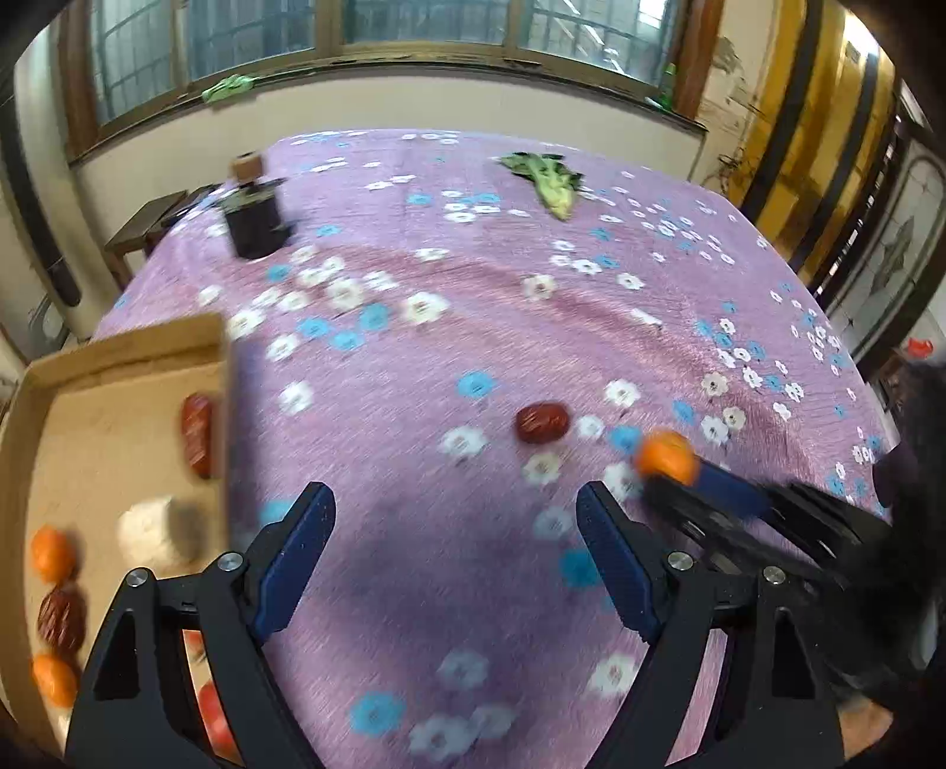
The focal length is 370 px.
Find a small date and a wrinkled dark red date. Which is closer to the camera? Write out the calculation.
Small date: pixel (198, 407), depth ≈ 15.3 cm
Wrinkled dark red date: pixel (540, 423), depth ≈ 18.1 cm
Depths: 15.3 < 18.1
Closer to the camera: small date
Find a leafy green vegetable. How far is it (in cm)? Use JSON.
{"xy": [556, 183], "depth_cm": 36.0}
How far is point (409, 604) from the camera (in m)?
0.138
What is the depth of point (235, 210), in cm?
23.6
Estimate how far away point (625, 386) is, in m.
0.215
